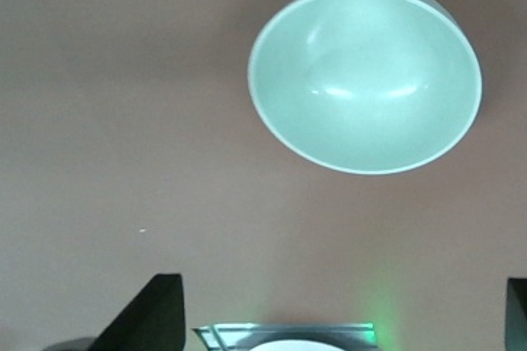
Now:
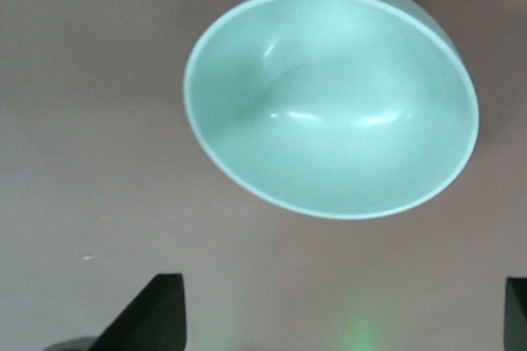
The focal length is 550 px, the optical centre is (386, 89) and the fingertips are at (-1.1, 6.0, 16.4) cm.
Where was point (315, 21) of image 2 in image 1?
[346, 14]
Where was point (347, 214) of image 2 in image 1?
[374, 170]
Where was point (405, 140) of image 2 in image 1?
[421, 108]
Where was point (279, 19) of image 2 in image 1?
[318, 13]
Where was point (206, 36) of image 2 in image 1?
[266, 30]
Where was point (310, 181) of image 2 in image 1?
[345, 144]
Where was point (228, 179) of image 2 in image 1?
[279, 144]
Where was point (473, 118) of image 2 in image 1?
[477, 86]
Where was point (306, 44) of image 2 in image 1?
[339, 33]
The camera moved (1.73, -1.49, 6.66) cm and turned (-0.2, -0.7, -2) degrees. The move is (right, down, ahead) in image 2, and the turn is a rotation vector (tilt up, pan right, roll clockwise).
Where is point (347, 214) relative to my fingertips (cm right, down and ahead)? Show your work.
Same point in image 1: (374, 170)
Lens distortion: small
Corrected for the turn = (374, 170) rotated by (0.2, 0.7, 2) degrees = (378, 168)
Parallax in y = 168 - 214 = -46 px
Pixels from centre = 168 - 89 = 79 px
Depth = (focal length × move down - pixels from centre × move ahead) / parallax = (550 × (-1.49) - 79 × 6.66) / (-46) = (-819.5 - 526.14) / (-46) = -1345.64 / (-46) = 29.3 cm
Right of the camera = (x - centre x) × depth / focal length = (347 - 386) × 29.3 / 550 = -2.1 cm
Down from the camera = (y - centre y) × depth / focal length = (214 - 89) × 29.3 / 550 = 6.7 cm
From the fingertips = (right, down, depth) - fingertips = (-2.1, 6.7, 29.3) - (-1.1, 6.0, 16.4) = (-1.0, 0.7, 12.9) cm
Between the fingers? no
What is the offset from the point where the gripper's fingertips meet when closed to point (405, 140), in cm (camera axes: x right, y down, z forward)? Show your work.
Same point in image 1: (421, 108)
Lens distortion: small
Corrected for the turn = (421, 108) rotated by (0.2, 0.7, 2) degrees = (427, 107)
Parallax in y = 107 - 140 = -33 px
Pixels from centre = 107 - 89 = 18 px
Depth = (focal length × move down - pixels from centre × move ahead) / parallax = (550 × (-1.49) - 18 × 6.66) / (-33) = (-819.5 - 119.88) / (-33) = -939.38 / (-33) = 28.5 cm
Right of the camera = (x - centre x) × depth / focal length = (405 - 386) × 28.5 / 550 = 1.0 cm
Down from the camera = (y - centre y) × depth / focal length = (140 - 89) × 28.5 / 550 = 2.6 cm
From the fingertips = (right, down, depth) - fingertips = (1.0, 2.6, 28.5) - (-1.1, 6.0, 16.4) = (2.1, -3.4, 12.1) cm
Between the fingers? no
